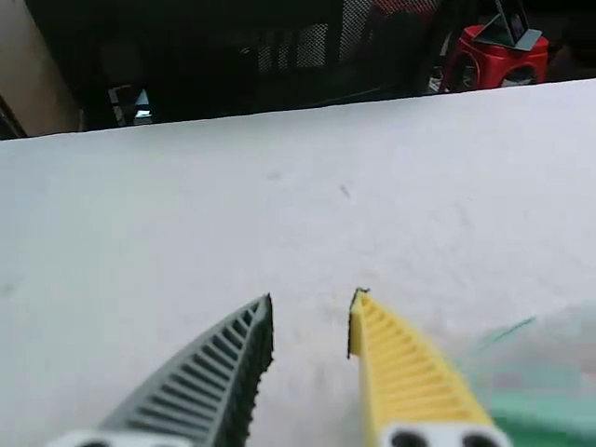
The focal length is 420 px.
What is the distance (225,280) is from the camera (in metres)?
0.291

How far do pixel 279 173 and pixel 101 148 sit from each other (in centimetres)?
18.0

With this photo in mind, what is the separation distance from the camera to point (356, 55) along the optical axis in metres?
0.591

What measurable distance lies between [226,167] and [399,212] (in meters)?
0.160

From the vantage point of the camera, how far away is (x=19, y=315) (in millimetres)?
273

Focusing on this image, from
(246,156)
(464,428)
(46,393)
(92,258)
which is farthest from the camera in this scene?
(246,156)

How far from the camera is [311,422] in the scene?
222 millimetres

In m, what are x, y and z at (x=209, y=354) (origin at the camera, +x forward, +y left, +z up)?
(0.101, 0.021, -0.032)

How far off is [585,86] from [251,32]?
0.405 meters

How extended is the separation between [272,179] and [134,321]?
0.547 feet

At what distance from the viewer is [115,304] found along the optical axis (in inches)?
10.93

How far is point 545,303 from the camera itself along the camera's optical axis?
0.903 ft

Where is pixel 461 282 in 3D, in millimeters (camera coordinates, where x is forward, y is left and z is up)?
(287, -111, -41)

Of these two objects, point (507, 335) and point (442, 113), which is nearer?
point (507, 335)

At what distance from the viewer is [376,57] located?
1.969 ft

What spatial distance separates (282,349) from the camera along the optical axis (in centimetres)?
25.2

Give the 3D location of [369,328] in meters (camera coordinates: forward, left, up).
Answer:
(0.125, -0.021, -0.031)

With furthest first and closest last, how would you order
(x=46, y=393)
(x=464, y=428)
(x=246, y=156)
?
(x=246, y=156), (x=46, y=393), (x=464, y=428)

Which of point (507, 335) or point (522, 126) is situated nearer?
point (507, 335)

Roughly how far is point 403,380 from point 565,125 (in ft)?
1.430

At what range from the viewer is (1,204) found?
1.160 feet

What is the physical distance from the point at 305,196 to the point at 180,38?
30.9 centimetres
